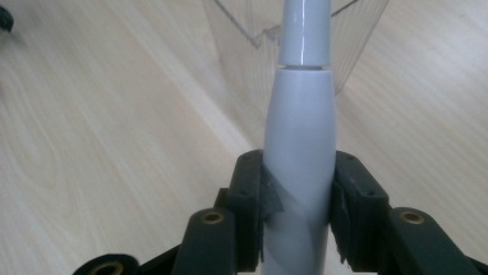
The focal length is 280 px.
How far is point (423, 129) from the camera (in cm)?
24.1
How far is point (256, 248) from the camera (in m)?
0.075
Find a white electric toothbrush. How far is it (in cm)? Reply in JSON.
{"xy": [300, 124], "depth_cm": 8.2}
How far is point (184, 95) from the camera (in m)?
0.251
